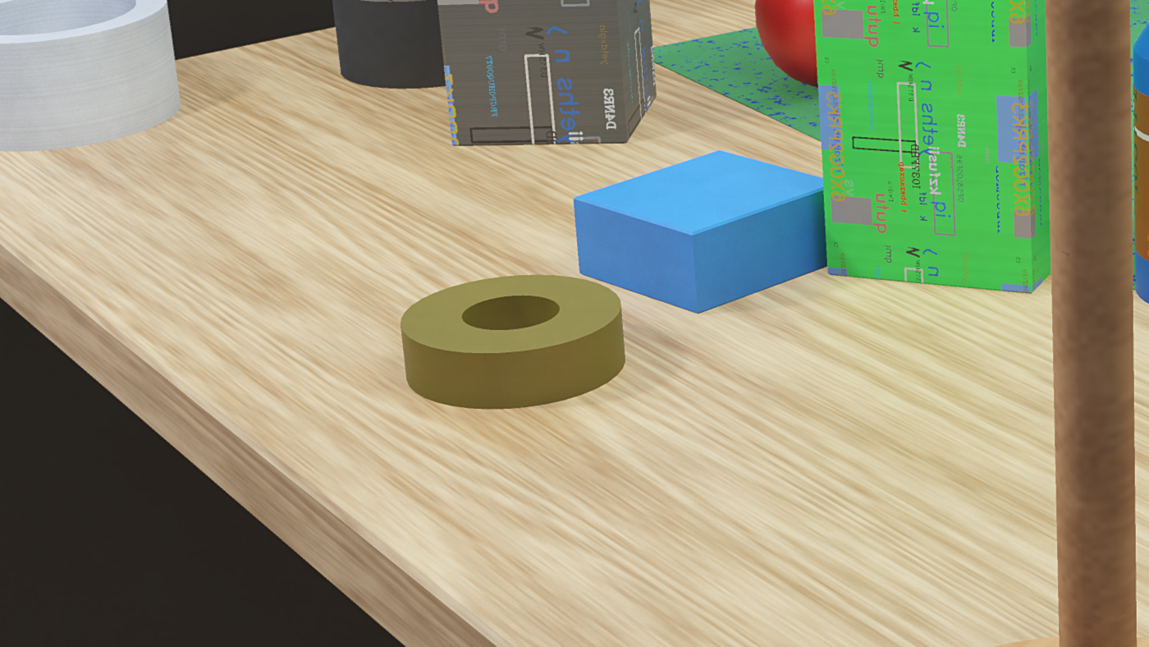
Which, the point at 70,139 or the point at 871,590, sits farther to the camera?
the point at 70,139

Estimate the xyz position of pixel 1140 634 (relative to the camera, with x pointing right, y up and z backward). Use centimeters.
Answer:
(14.2, -7.8, -69.3)

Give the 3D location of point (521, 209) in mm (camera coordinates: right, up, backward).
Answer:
(-20, 44, -1057)

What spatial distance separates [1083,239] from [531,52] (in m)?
0.574

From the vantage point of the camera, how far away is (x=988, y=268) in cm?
92.8

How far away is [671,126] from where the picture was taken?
3.759 ft

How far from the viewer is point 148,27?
3.931ft

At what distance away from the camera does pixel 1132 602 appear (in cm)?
60.0

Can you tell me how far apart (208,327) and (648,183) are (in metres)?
0.163

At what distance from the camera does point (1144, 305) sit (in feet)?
2.979

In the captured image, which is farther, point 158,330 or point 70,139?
point 70,139

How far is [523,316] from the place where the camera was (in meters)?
0.912

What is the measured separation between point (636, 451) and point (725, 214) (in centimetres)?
13.8

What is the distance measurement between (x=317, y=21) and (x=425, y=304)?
0.596 m

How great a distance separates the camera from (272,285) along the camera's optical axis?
3.273ft

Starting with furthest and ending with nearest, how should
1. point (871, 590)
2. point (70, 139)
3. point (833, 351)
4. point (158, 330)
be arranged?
point (70, 139) > point (158, 330) > point (833, 351) > point (871, 590)

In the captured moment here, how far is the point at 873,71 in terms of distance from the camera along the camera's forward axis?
3.026 ft
